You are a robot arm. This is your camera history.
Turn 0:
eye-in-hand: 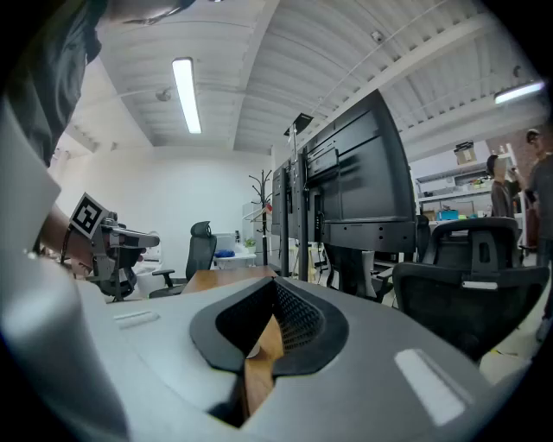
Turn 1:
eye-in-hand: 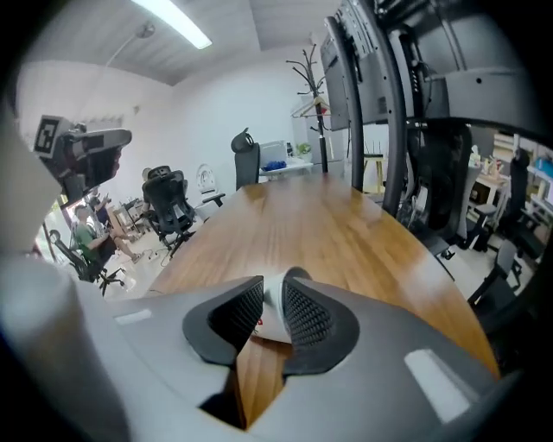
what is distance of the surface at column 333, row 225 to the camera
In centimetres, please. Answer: ~31cm
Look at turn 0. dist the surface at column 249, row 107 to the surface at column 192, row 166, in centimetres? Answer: ~161cm
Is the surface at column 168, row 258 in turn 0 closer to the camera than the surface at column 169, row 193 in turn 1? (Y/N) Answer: N
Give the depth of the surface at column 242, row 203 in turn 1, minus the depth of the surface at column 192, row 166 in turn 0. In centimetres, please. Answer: -176cm
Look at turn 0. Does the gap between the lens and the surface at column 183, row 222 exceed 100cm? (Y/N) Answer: Y
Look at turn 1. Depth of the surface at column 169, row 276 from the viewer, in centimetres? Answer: ~24cm
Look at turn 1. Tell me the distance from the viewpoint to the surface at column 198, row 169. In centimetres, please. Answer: ~216cm
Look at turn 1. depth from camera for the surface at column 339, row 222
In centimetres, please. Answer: ~31cm
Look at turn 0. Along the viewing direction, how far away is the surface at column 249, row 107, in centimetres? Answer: ~196cm
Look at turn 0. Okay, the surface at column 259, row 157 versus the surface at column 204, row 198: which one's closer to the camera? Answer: The surface at column 204, row 198
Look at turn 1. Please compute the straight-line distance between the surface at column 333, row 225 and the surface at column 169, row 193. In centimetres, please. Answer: ~168cm
